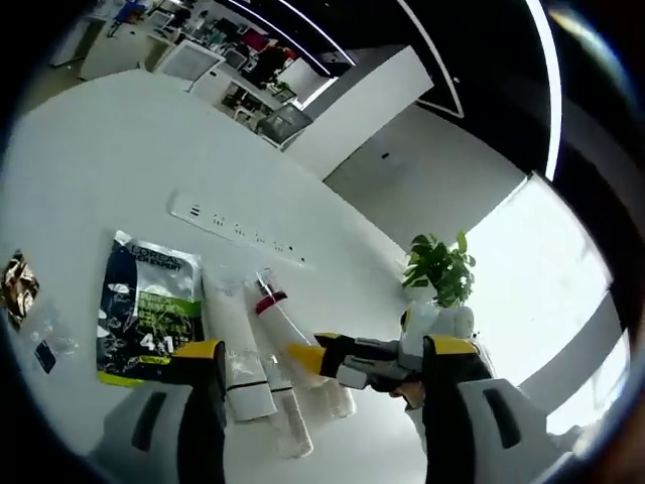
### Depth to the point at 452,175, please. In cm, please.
233.0

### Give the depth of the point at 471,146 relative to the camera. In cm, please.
223.4

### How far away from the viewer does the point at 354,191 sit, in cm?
334.8

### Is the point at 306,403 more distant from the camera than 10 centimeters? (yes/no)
yes

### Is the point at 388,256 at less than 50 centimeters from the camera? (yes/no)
no

